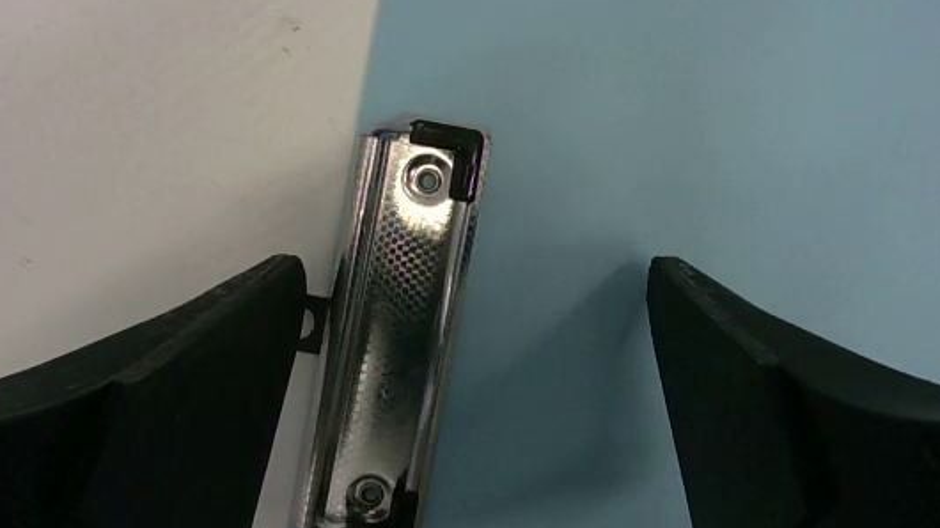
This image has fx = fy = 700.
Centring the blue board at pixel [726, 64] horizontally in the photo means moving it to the left.
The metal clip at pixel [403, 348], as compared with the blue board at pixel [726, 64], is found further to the left in the image.
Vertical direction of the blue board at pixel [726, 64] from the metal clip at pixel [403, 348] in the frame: up
